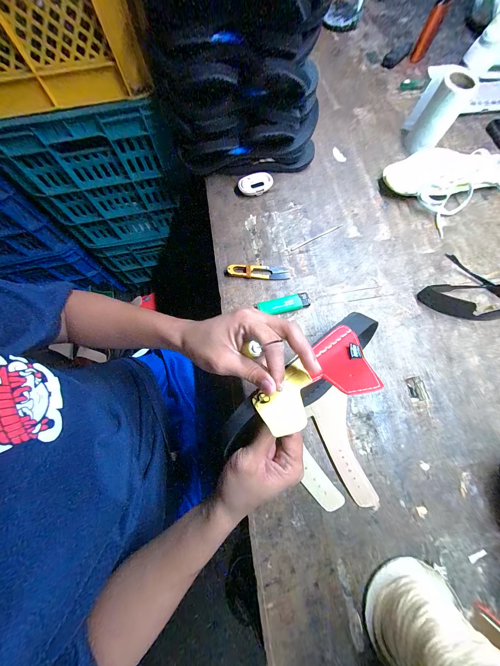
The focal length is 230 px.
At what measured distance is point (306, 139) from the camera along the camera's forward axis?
39.2cm

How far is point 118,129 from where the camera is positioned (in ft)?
1.280

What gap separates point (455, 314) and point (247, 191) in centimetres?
39.6

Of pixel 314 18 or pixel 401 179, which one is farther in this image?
pixel 401 179

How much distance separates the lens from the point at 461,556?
10.76 inches

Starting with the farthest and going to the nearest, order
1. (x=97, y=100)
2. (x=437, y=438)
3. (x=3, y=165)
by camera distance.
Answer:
(x=3, y=165)
(x=97, y=100)
(x=437, y=438)

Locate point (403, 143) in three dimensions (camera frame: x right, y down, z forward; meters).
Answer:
(0.304, -0.377, 0.450)

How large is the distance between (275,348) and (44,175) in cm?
58.7

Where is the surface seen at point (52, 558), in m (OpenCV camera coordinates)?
(-0.226, 0.255, 0.263)

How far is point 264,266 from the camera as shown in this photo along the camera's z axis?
0.380 m

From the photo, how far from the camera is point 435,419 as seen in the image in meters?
0.316

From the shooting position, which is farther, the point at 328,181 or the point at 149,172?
the point at 149,172

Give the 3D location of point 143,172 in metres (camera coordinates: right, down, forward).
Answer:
(-0.229, -0.347, 0.480)

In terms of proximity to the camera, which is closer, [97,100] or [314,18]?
[314,18]

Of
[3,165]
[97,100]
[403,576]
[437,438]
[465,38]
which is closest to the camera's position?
[403,576]

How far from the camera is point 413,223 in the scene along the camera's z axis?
15.86 inches

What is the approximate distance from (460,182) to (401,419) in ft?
1.387

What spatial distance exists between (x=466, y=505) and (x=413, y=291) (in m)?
0.288

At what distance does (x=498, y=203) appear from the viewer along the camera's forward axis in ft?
1.335

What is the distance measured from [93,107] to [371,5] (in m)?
0.747

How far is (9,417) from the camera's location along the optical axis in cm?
21.1

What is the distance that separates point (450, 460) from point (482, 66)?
30.46 inches

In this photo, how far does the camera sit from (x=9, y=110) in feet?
1.111
